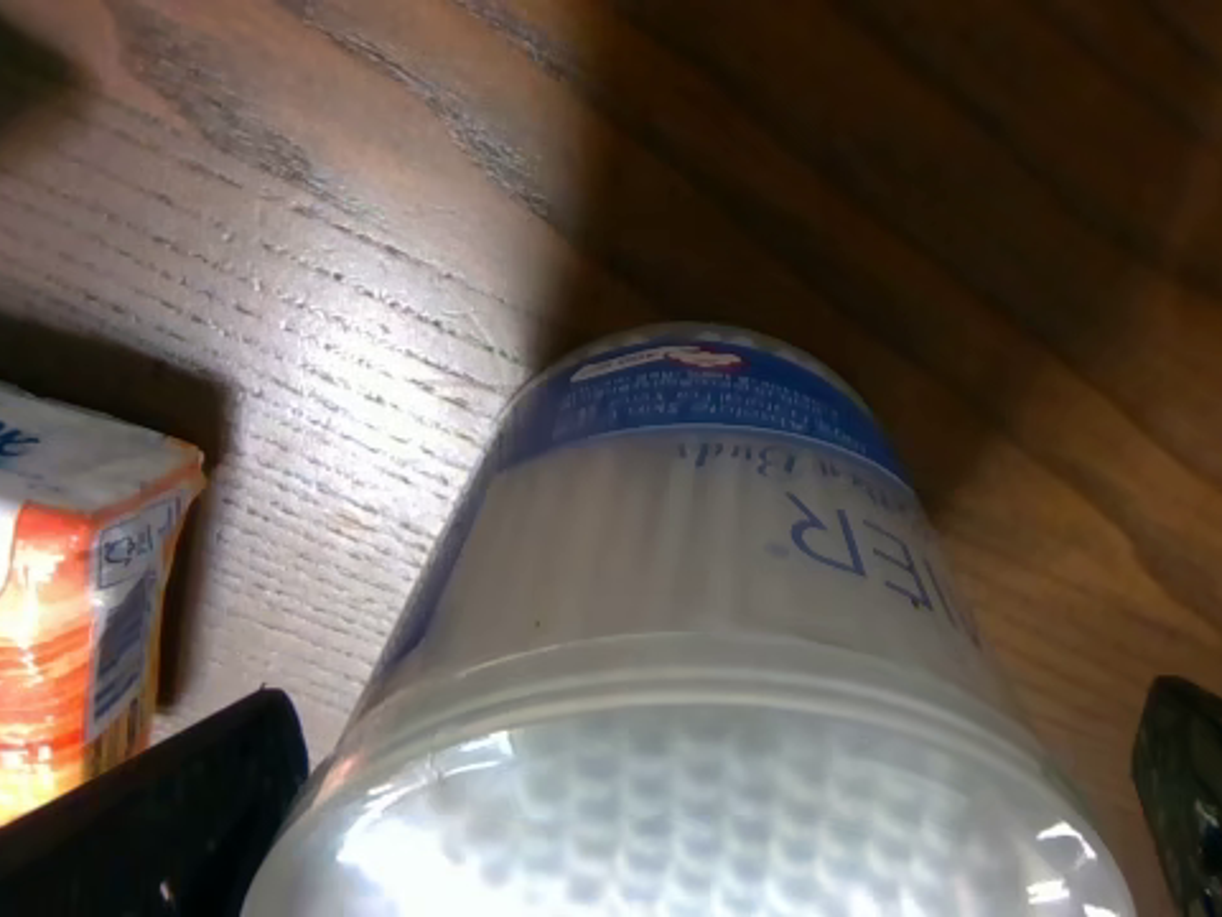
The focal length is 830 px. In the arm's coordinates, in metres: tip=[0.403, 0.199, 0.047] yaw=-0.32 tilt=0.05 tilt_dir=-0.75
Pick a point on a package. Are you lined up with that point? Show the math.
Package: pixel (44, 492)
Going straight down, the gripper lands at: (689, 510)
Offset right in the picture ~ -0.091 m
Offset up in the picture ~ 0.017 m
Picture right, in the arm's axes = (cos(yaw), sin(yaw)) = (cos(-0.32), sin(-0.32)) = (0.949, -0.315)
Picture up, in the arm's axes = (-sin(yaw), cos(yaw)) = (0.315, 0.949)
Move = offset right * picture right + offset up * picture up = -0.091 * (0.949, -0.315) + 0.017 * (0.315, 0.949) = (-0.081, 0.045) m
Target = tip + move = (0.403, 0.199) + (-0.081, 0.045) = (0.322, 0.244) m
Distance to move = sqrt((-0.081)**2 + 0.045**2) = 0.093 m
Lined up (within 0.02 m)? 0.093 >= 0.02, so no
